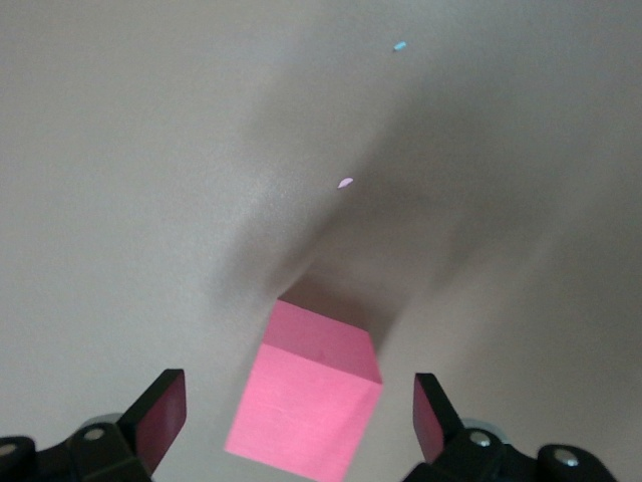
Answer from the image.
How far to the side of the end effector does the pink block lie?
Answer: 0.5 cm to the right
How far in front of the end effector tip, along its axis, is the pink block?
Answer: 1.4 cm
